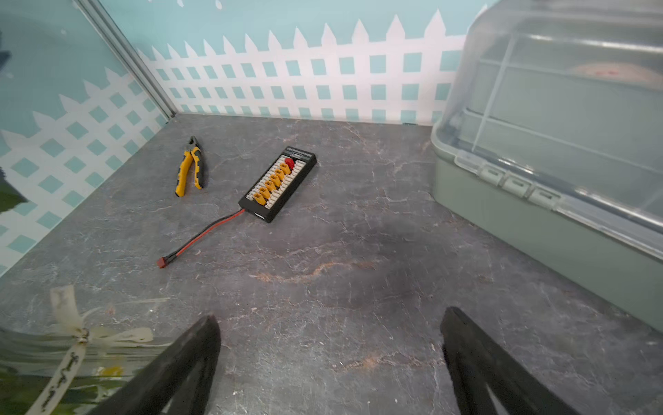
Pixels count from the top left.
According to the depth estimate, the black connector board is 38.7 centimetres from the camera.
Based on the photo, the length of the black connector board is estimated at 14.4 centimetres.
